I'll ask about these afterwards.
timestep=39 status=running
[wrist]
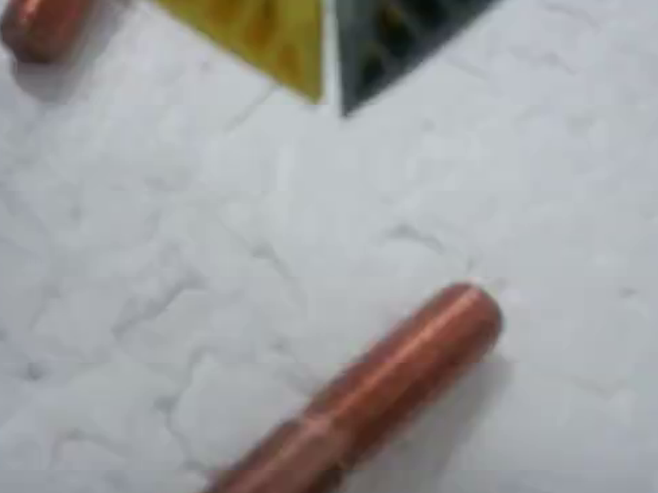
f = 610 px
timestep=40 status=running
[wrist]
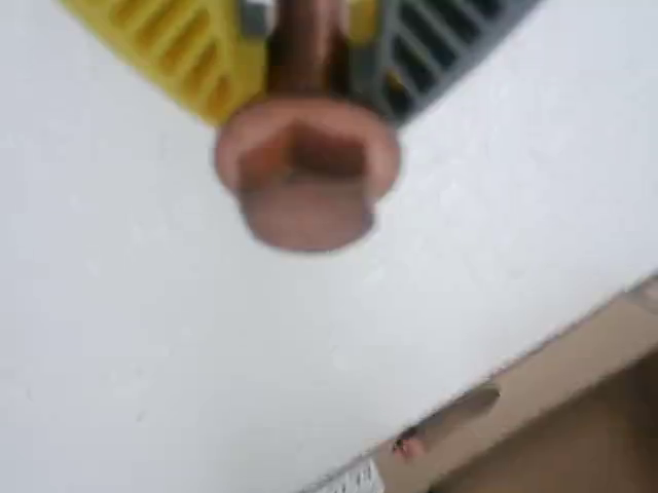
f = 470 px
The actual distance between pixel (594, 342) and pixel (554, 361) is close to 27 mm.
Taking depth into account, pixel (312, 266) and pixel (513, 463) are 183 mm apart.
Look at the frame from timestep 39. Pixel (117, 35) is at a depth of 144 mm.
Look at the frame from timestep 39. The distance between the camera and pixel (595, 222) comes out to 158 mm.
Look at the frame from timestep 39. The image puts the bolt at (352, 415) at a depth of 163 mm.
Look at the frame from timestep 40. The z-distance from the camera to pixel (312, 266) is 349 mm.
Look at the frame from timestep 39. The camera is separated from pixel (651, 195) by 153 mm.
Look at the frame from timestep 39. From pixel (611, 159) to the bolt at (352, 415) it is 91 mm.
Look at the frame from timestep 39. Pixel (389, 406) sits 163 mm from the camera.
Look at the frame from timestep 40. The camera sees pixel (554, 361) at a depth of 298 mm.
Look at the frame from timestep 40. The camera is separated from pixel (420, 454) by 307 mm.
